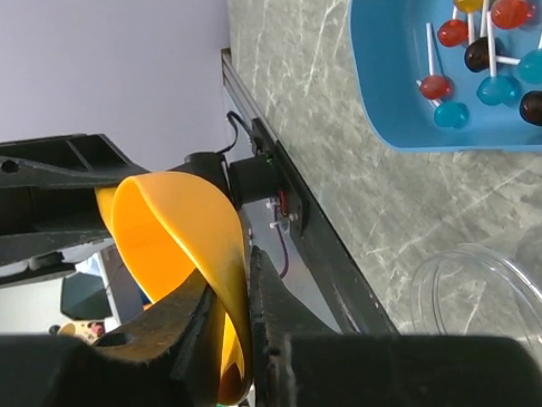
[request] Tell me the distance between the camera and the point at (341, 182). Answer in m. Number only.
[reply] 0.439
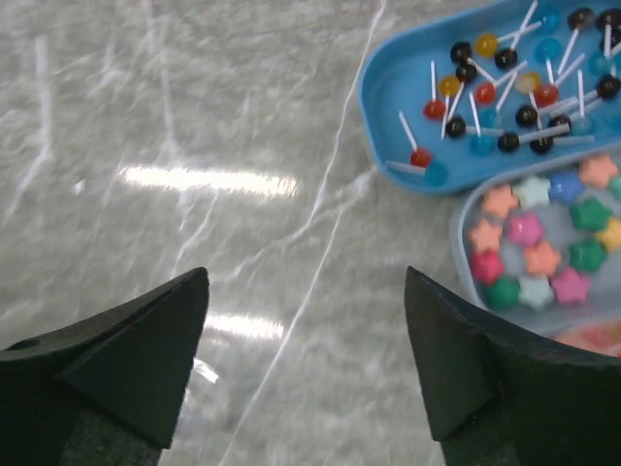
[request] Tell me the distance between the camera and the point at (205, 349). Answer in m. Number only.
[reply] 0.309
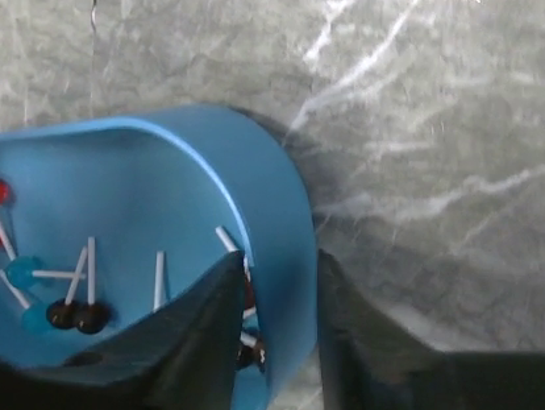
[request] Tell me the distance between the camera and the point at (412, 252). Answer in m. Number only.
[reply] 0.154
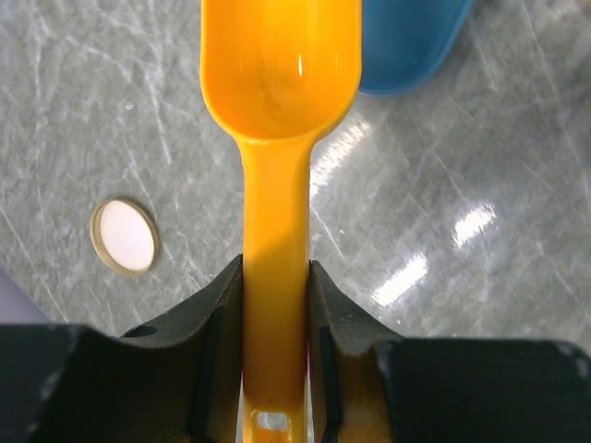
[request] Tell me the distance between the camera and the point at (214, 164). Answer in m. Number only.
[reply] 0.324
